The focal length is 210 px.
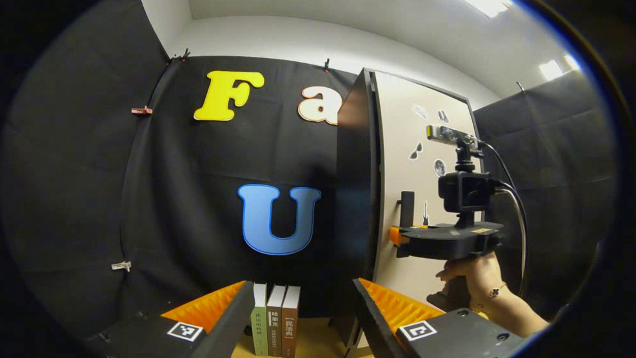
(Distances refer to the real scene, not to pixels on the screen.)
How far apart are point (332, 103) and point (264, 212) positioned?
2.171ft

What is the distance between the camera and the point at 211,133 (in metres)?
0.73

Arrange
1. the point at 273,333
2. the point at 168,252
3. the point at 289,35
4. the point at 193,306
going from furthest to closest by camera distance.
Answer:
1. the point at 289,35
2. the point at 168,252
3. the point at 273,333
4. the point at 193,306

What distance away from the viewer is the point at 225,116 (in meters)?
0.75

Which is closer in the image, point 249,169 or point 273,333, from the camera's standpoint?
point 273,333

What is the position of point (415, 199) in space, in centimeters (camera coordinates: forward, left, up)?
(43.5, -22.5, -5.2)

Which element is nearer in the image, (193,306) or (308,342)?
(193,306)

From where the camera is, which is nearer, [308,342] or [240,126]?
[308,342]

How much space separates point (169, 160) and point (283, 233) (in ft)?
1.84

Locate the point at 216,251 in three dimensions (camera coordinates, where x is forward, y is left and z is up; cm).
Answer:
(66.7, 38.1, -31.0)

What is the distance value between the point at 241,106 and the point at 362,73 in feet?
1.76

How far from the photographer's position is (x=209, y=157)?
71.3cm

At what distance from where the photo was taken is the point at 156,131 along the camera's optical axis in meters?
0.63

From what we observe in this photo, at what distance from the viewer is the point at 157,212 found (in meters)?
0.60

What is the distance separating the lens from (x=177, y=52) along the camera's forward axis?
2.321 feet

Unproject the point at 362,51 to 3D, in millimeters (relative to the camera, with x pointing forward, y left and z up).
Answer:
(1215, -343, 1057)

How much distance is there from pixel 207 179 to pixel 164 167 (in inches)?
7.37

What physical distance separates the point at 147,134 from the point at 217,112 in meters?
0.32

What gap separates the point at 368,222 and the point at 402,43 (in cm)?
205.6

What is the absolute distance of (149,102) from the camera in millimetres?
619

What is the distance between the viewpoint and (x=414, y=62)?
1435mm

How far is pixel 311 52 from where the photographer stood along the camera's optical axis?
103.8 centimetres

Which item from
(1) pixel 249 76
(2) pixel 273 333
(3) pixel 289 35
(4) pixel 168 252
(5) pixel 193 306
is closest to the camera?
(5) pixel 193 306
